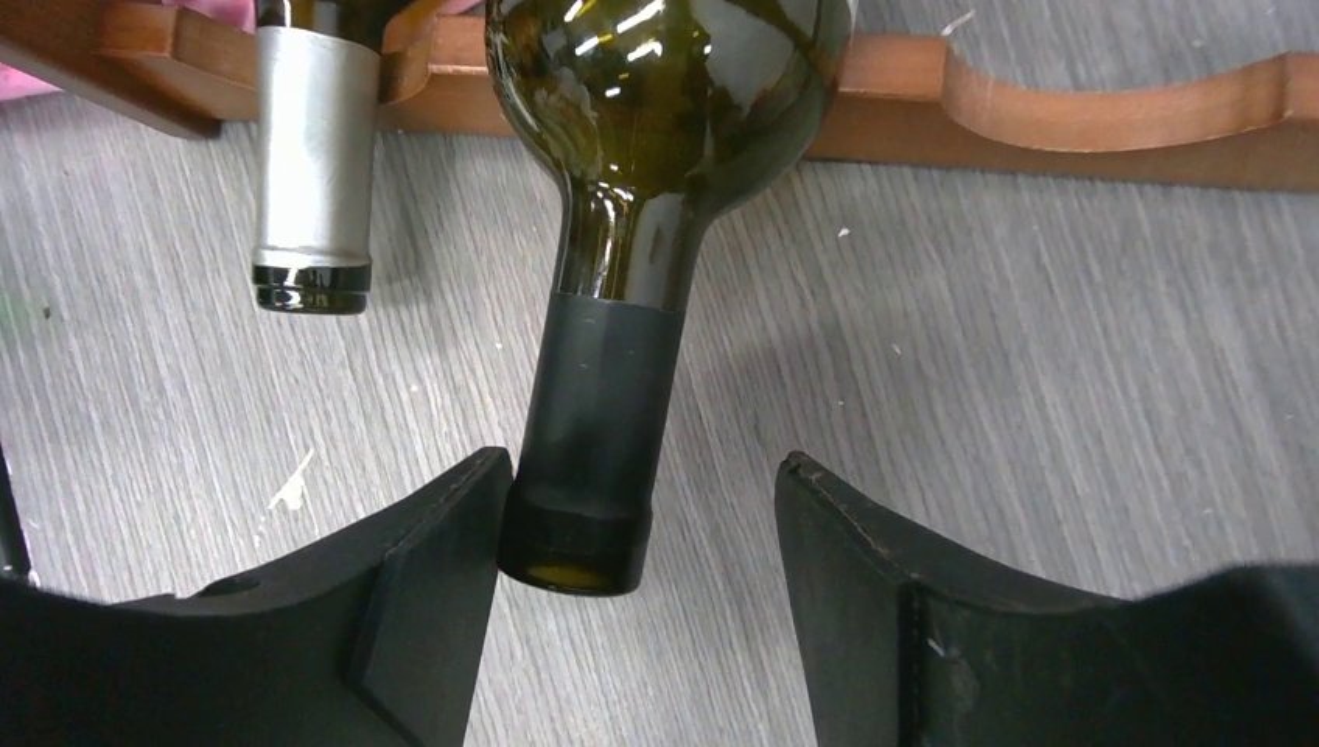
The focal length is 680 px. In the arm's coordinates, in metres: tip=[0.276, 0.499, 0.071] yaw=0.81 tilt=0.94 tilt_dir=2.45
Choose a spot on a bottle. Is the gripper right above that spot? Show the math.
Bottle: at (666, 94)
Where the gripper would land: (637, 463)
Gap right in the picture ≈ 0.009 m
Gap up in the picture ≈ 0.066 m
Picture right, in the arm's axes = (cos(yaw), sin(yaw)) = (cos(0.81), sin(0.81)) = (0.689, 0.724)
Picture up, in the arm's axes = (-sin(yaw), cos(yaw)) = (-0.724, 0.689)
Move = gap right * picture right + gap up * picture up = 0.009 * (0.689, 0.724) + 0.066 * (-0.724, 0.689) = (-0.042, 0.052) m
Goal = tip + move = (0.276, 0.499) + (-0.042, 0.052) = (0.234, 0.551) m
Distance to move = sqrt((-0.042)^2 + 0.052^2) = 0.067 m
Lined up (within 0.02 m)? 0.067 >= 0.02, so no
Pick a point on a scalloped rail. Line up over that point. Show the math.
Scalloped rail: at (1220, 131)
Where the gripper would land: (637, 463)
Gap right in the picture ≈ 0.131 m
Gap up in the picture ≈ 0.075 m
Picture right, in the arm's axes = (cos(yaw), sin(yaw)) = (cos(0.81), sin(0.81)) = (0.689, 0.724)
Picture up, in the arm's axes = (-sin(yaw), cos(yaw)) = (-0.724, 0.689)
Move = gap right * picture right + gap up * picture up = 0.131 * (0.689, 0.724) + 0.075 * (-0.724, 0.689) = (0.036, 0.147) m
Goal = tip + move = (0.276, 0.499) + (0.036, 0.147) = (0.312, 0.646) m
Distance to move = sqrt(0.036^2 + 0.147^2) = 0.151 m
Lined up already (within 0.02 m)? 0.151 >= 0.02, so no
